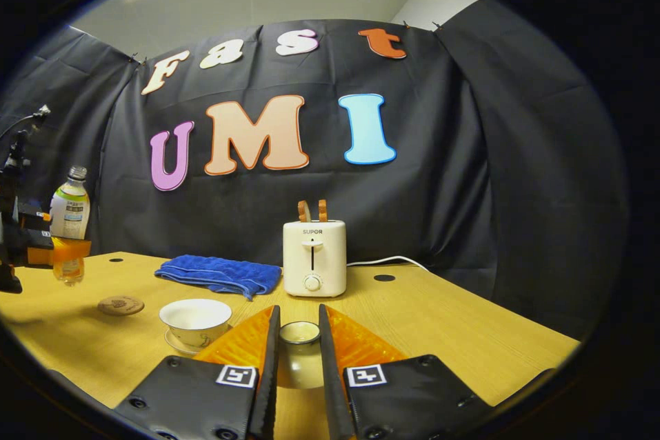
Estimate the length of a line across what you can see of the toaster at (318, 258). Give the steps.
Actual span ≈ 12.4 cm
Opposite edges: (283, 258), (345, 258)
Span in pixels = 345 − 283 = 62 px
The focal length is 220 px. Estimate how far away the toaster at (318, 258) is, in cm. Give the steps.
Depth = focal length × actual span / span in pixels = 220 × 12.4 / 62 = 44.0 cm
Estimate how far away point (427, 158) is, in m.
0.607
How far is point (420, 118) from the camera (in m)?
0.621
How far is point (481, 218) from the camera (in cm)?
55.3
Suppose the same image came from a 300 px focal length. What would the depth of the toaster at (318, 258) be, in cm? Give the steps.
Depth = focal length × actual span / span in pixels = 300 × 12.4 / 62 = 60.0 cm
